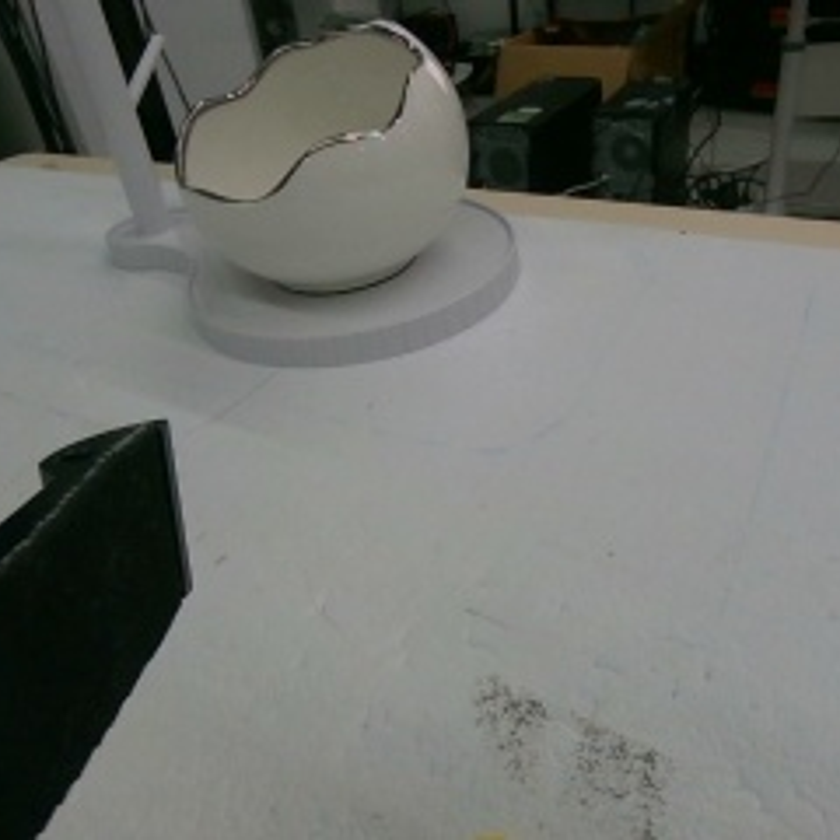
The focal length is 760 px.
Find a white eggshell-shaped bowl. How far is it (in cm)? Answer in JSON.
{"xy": [323, 152], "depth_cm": 29.1}
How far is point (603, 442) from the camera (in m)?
0.27
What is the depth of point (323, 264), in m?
0.33
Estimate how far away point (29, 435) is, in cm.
31.2
